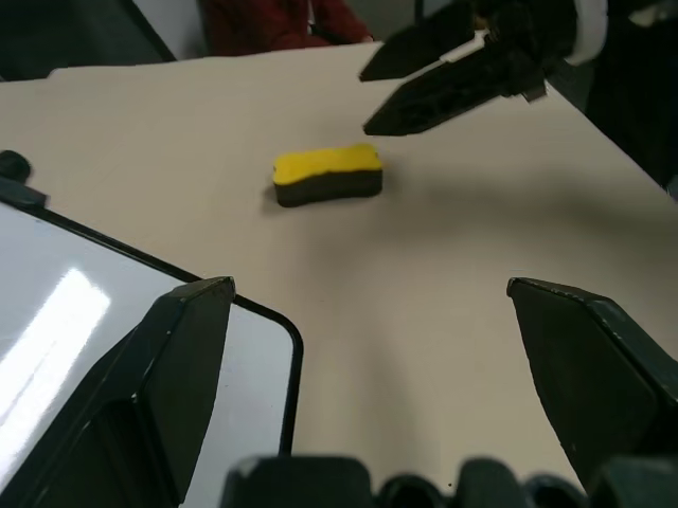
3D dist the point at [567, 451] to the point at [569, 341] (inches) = 0.8
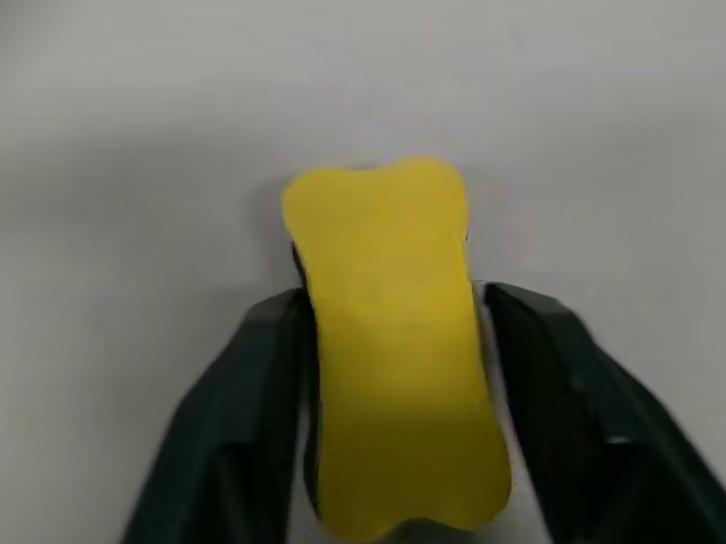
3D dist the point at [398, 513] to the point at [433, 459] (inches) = 0.4
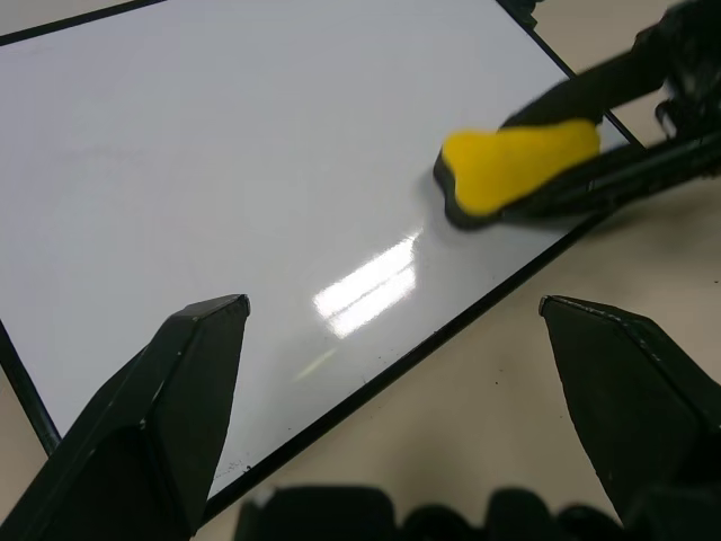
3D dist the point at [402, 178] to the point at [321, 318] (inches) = 2.8
